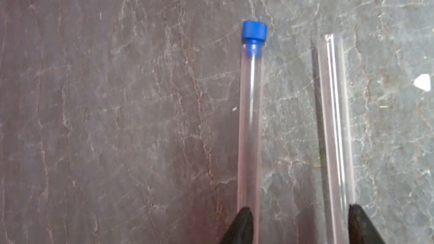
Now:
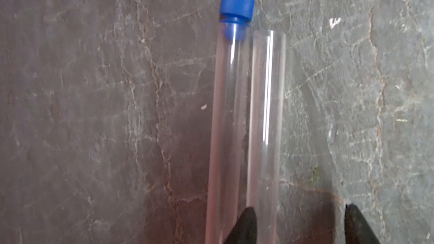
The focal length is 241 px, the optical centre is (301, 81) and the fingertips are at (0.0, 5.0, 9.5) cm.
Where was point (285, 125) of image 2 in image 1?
[296, 118]
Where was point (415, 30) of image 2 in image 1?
[388, 39]
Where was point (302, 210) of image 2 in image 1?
[313, 182]
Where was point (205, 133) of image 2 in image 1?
[236, 129]
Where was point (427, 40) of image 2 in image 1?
[398, 45]
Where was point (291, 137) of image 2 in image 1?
[301, 126]
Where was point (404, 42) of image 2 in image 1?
[381, 48]
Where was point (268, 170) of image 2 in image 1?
[286, 153]
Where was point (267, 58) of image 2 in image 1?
[279, 68]
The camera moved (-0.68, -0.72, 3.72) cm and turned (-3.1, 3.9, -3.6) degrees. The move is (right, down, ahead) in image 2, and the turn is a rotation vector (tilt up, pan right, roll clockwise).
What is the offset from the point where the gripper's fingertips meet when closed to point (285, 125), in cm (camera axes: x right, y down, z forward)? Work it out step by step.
Match in image 1: (296, 118)
Lens distortion: small
Without the rotation = (296, 118) rotated by (3.1, -3.9, 3.6) degrees = (278, 104)
Parallax in y = 104 − 125 = -21 px
Pixels from centre = 104 − 81 = 23 px
Depth = (focal length × move down − pixels from centre × move ahead) ÷ parallax = (241 × (-0.72) − 23 × 3.72) ÷ (-21) = (-173.52 − 85.56) ÷ (-21) = -259.08 ÷ (-21) = 12.3 cm
Right of the camera ≈ -0.9 cm
Down from the camera ≈ 2.1 cm
From the fingertips = (right, down, depth) − fingertips = (-0.9, 2.1, 12.3) − (0.0, 5.0, 9.5) = (-0.9, -2.9, 2.8) cm
Between the fingers? no
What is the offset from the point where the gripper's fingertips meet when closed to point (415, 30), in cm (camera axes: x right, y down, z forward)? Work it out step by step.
Match in image 1: (388, 39)
Lens distortion: small
Without the rotation = (388, 39) rotated by (3.1, -3.9, 3.6) degrees = (373, 32)
Parallax in x = 373 − 415 = -42 px
Pixels from centre = 373 − 301 = 72 px
Depth = (focal length × move right − pixels from centre × move ahead) ÷ parallax = (241 × (-0.68) − 72 × 3.72) ÷ (-42) = (-163.88 − 267.84) ÷ (-42) = -431.72 ÷ (-42) = 10.3 cm
Right of the camera ≈ 4.8 cm
Down from the camera ≈ -2.0 cm
From the fingertips = (right, down, depth) − fingertips = (4.8, -2.0, 10.3) − (0.0, 5.0, 9.5) = (4.8, -7.0, 0.8) cm
Between the fingers? no
